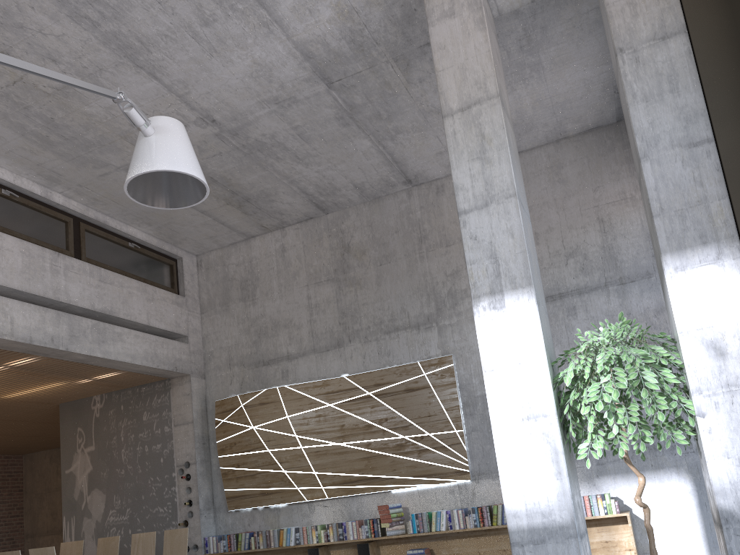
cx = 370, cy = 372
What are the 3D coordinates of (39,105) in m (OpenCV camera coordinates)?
(-3.02, -2.45, 5.79)

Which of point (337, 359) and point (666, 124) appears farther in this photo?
point (337, 359)

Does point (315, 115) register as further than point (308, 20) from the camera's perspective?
Yes

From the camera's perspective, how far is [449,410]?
24.9 feet

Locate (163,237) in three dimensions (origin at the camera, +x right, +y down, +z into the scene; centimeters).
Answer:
(-286, -188, 878)

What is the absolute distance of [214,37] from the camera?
5229 millimetres

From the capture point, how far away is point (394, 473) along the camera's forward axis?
7.73m

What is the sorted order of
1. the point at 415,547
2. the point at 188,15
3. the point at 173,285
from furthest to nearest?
the point at 173,285
the point at 415,547
the point at 188,15

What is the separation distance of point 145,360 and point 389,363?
3112 millimetres

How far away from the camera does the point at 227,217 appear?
27.7ft

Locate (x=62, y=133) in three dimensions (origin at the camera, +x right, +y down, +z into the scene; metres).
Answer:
(-3.02, -2.36, 6.23)

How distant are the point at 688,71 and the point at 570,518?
9.00 ft

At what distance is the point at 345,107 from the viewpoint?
6380 mm

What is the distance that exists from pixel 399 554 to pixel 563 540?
417 centimetres

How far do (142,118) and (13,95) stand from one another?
3.27 m

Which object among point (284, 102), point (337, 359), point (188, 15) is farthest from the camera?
point (337, 359)

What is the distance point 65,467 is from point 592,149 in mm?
8534

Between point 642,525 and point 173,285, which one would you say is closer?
point 642,525

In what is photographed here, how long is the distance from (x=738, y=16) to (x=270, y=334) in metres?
6.40

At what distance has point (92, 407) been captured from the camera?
375 inches

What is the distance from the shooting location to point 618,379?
3.61 metres

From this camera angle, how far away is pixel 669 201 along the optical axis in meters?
3.72

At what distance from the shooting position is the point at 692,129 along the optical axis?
12.2 feet
